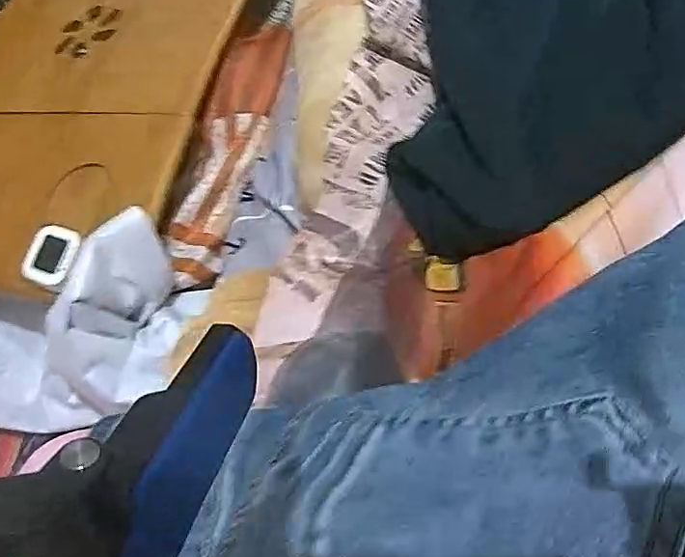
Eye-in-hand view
> Tell me how far into the scene the black garment seen at x=568, y=52 sits, measured from the camera. Give it in m. Tell me briefly.
Depth: 0.333 metres.
> Which is nearest the camera out of the spot at x=683, y=75 and the jeans seen at x=665, y=322? Tell me briefly.
Looks like the jeans seen at x=665, y=322.
> Pick the nearer of the spot at x=287, y=2 and the spot at x=579, y=152. Tell me briefly.
It looks like the spot at x=579, y=152 is nearer.
